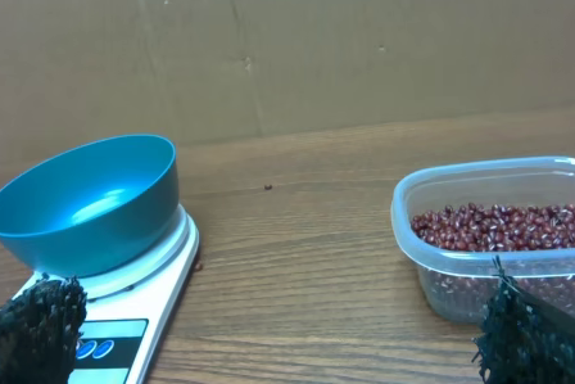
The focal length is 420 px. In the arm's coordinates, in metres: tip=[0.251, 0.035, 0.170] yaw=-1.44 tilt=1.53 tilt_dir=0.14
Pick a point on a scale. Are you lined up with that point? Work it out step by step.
Scale: at (132, 293)
Going straight down, the gripper lands: below the image
Gap right in the image ≈ -0.160 m
Gap up in the image ≈ 0.182 m
Image right, in the arm's axes = (cos(yaw), sin(yaw)) = (cos(-1.44), sin(-1.44)) = (0.130, -0.991)
Image up, in the arm's axes = (-sin(yaw), cos(yaw)) = (0.991, 0.130)
Move = gap right × image right + gap up × image up = -0.160 × (0.130, -0.991) + 0.182 × (0.991, 0.130) = (0.160, 0.182) m
New position = tip + move = (0.251, 0.035) + (0.160, 0.182) = (0.411, 0.217) m
Length of the move = √(0.160² + 0.182²) = 0.242 m
Lined up (within 0.02 m)? 0.242 ≥ 0.02, so no
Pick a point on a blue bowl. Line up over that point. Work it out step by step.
Blue bowl: at (99, 217)
Going straight down, the gripper lands: below the image
Gap right in the image ≈ -0.158 m
Gap up in the image ≈ 0.183 m
Image right, in the arm's axes = (cos(yaw), sin(yaw)) = (cos(-1.44), sin(-1.44)) = (0.130, -0.991)
Image up, in the arm's axes = (-sin(yaw), cos(yaw)) = (0.991, 0.130)
Move = gap right × image right + gap up × image up = -0.158 × (0.130, -0.991) + 0.183 × (0.991, 0.130) = (0.161, 0.180) m
New position = tip + move = (0.251, 0.035) + (0.161, 0.180) = (0.412, 0.215) m
Length of the move = √(0.161² + 0.180²) = 0.241 m
Lined up already (within 0.02 m)? 0.241 ≥ 0.02, so no
